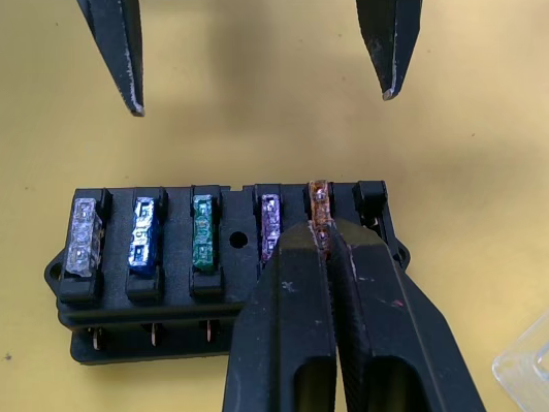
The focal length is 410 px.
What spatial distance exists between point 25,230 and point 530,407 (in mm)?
174

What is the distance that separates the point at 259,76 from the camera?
173 mm

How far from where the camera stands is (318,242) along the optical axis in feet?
0.29

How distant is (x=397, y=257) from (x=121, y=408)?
0.10 metres

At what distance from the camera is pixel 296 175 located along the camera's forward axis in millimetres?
155

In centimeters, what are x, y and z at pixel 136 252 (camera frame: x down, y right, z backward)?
(1.2, -3.7, -11.0)

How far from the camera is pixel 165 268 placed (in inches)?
4.61

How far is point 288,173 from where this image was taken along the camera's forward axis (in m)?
0.15

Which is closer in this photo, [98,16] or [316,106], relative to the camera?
[98,16]

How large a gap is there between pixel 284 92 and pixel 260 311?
122 millimetres

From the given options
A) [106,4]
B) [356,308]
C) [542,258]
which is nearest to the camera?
[356,308]

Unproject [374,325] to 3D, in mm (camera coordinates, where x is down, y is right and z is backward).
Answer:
(18, 15, -62)

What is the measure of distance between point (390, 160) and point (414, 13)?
0.189 feet

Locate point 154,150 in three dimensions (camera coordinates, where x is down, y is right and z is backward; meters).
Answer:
(-0.021, -0.046, -0.154)

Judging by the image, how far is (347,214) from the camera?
5.01 inches

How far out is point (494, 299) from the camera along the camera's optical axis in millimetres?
141

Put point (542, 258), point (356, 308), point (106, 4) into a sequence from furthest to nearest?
point (542, 258) > point (106, 4) > point (356, 308)

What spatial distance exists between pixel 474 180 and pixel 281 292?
0.13m

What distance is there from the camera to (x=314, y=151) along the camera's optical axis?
16.0 centimetres

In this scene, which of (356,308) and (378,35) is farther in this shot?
(378,35)

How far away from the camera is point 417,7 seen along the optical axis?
121mm

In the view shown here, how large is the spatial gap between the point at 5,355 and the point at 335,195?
11.0cm

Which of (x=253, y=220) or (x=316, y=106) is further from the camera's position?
(x=316, y=106)
